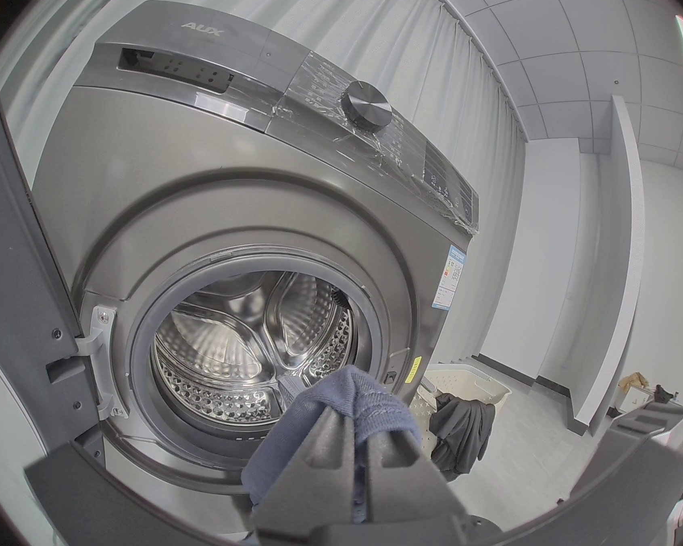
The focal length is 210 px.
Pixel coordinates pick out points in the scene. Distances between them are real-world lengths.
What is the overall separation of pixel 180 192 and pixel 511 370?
2.69 meters

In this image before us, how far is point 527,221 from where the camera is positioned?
1.82m

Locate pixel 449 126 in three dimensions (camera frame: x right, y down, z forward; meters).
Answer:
(0.648, -0.910, 1.028)

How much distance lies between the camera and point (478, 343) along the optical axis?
1.94m

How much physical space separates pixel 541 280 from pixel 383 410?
2581 mm

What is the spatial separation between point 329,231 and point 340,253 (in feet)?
0.09

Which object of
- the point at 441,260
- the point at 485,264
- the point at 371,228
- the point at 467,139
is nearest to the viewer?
the point at 371,228

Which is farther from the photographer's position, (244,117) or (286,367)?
(286,367)

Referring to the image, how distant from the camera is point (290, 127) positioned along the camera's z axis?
0.16 metres

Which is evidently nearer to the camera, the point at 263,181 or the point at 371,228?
the point at 263,181

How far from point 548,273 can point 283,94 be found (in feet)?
8.57

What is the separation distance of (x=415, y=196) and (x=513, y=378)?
251.3 cm

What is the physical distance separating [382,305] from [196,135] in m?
0.28

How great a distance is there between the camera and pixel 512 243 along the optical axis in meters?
1.90

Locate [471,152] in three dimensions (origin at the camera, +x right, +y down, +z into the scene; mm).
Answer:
(907, -866, 1189)

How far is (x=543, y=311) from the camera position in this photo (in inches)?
60.82

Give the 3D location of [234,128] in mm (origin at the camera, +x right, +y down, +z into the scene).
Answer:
(-90, -120, 144)

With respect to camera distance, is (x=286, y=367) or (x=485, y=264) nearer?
(x=286, y=367)

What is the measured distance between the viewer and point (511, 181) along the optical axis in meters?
1.65

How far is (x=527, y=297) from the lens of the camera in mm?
1710

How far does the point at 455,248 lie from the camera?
327 mm

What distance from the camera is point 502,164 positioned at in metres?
1.49

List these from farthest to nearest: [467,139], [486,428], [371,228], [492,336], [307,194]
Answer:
[492,336] > [467,139] > [486,428] > [371,228] > [307,194]
